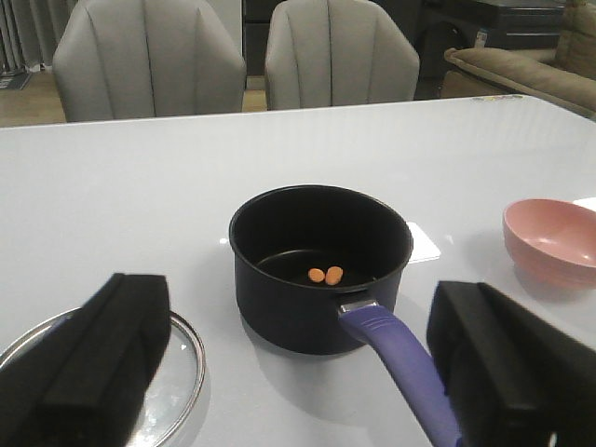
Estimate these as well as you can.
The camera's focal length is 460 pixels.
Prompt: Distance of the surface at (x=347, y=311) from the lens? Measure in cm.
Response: 35.0

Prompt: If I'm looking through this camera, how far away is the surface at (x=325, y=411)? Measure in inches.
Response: 14.2

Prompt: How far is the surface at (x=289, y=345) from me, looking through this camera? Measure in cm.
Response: 40.1

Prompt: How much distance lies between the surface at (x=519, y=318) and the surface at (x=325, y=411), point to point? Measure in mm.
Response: 311

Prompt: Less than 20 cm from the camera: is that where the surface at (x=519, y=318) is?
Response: yep

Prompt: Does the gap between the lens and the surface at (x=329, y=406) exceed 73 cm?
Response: nope

